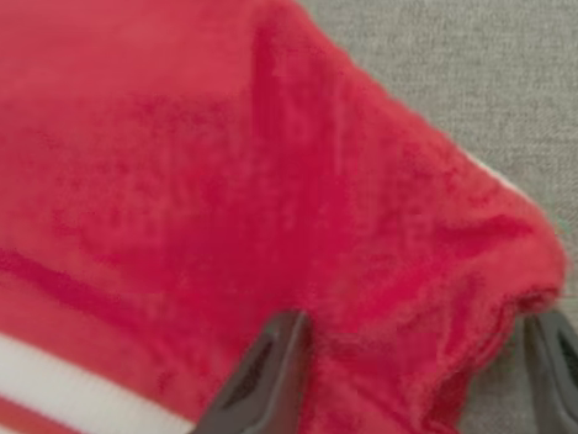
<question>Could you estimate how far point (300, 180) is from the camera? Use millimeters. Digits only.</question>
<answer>111</answer>
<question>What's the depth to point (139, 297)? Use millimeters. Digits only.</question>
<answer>109</answer>
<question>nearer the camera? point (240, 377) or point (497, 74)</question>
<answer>point (240, 377)</answer>
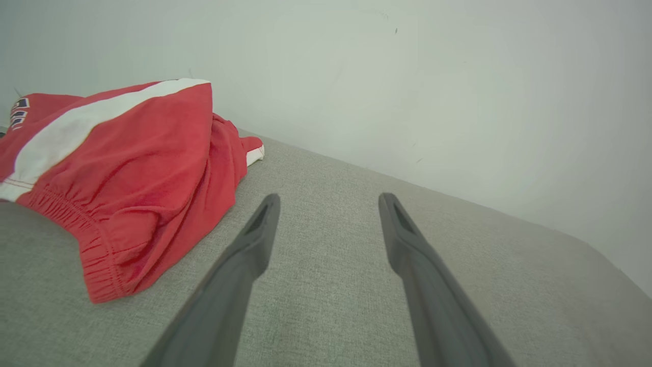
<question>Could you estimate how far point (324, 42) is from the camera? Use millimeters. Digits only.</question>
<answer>525</answer>
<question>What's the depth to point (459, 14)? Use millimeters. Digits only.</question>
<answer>490</answer>
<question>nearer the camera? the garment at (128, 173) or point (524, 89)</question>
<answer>garment at (128, 173)</answer>
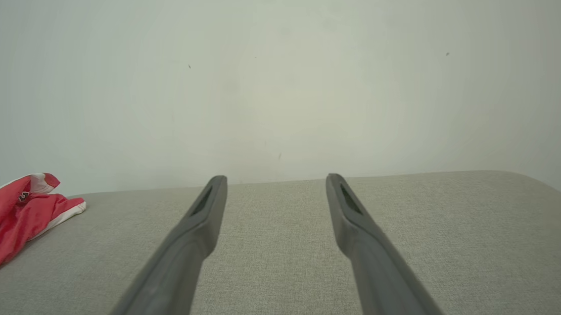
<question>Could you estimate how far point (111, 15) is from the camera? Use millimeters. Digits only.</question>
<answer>616</answer>
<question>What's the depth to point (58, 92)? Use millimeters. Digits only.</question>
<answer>708</answer>
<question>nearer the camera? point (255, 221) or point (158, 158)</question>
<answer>point (255, 221)</answer>
